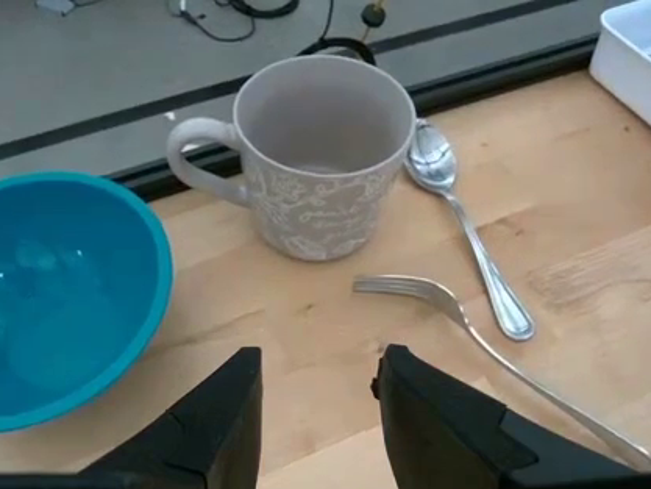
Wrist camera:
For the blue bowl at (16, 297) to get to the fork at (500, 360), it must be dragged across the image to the right.
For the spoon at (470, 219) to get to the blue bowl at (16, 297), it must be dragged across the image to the left.
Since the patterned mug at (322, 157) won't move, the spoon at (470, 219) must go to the left in the image to meet it.
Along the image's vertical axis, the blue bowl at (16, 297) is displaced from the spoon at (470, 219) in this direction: down.
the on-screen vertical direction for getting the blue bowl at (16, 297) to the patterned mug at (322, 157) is up
